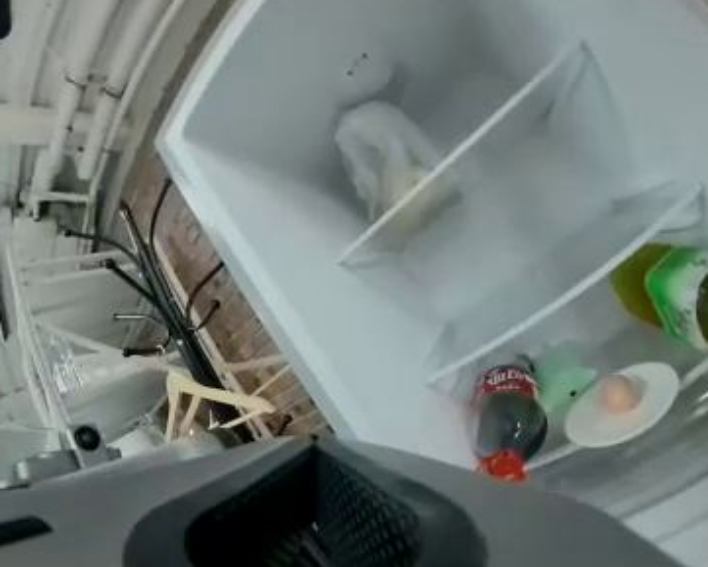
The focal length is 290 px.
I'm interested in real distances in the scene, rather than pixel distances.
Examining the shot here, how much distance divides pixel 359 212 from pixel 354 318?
0.320m

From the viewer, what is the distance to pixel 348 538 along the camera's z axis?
81 mm

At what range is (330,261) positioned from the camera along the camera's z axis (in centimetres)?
39.8

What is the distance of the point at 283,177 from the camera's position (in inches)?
18.68

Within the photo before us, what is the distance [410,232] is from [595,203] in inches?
14.40

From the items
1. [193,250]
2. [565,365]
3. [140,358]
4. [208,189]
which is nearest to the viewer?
[208,189]

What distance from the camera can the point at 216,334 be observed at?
115.5 centimetres

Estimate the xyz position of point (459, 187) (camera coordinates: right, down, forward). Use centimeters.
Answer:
(21.7, -19.6, 58.3)

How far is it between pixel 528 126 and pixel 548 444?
0.548 metres

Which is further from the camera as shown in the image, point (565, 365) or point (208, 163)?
point (565, 365)

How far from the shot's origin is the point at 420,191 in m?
0.348

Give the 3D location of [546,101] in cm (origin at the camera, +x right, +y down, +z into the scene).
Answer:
(32.0, -29.9, 40.8)

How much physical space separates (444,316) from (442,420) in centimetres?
30.4

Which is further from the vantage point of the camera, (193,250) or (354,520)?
(193,250)

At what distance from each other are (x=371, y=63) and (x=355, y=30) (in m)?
0.067

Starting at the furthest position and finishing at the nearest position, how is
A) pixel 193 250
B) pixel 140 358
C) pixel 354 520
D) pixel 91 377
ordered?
1. pixel 193 250
2. pixel 91 377
3. pixel 140 358
4. pixel 354 520

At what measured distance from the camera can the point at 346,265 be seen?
42.8cm

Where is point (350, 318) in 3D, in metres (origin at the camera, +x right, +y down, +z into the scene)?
(-0.004, 0.041, 0.346)

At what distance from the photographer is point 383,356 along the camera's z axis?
34.8 cm

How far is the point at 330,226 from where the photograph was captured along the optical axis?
0.477 metres

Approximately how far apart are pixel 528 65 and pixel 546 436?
0.544 meters

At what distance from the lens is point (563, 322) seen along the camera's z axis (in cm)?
52.8

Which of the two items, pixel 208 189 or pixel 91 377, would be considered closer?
pixel 208 189
